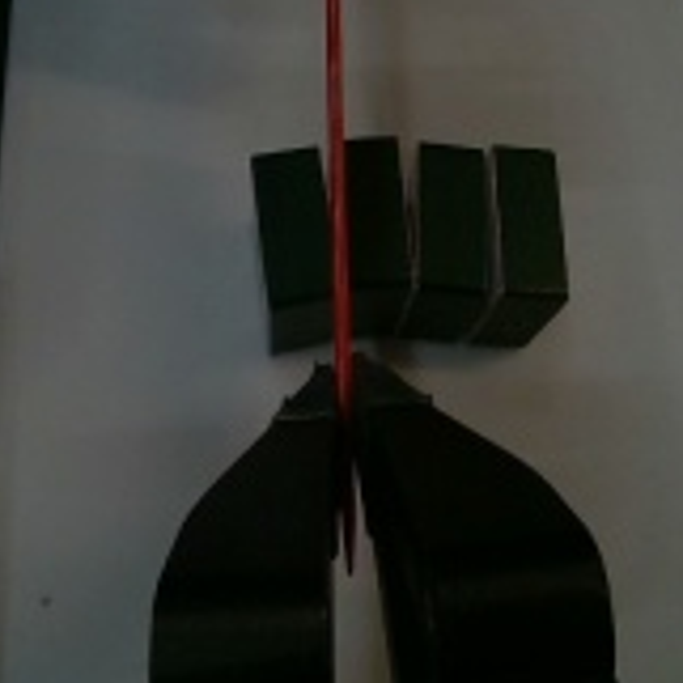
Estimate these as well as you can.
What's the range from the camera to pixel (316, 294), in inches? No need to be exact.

Around 7 in.

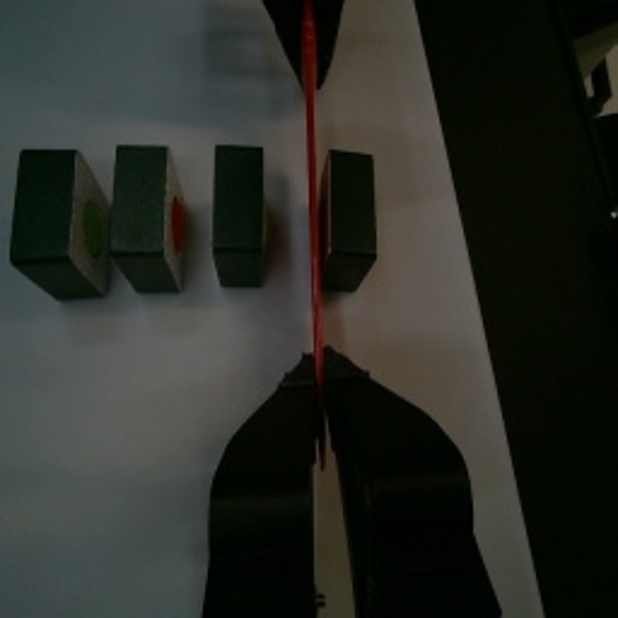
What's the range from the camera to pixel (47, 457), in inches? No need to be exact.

Around 6 in.

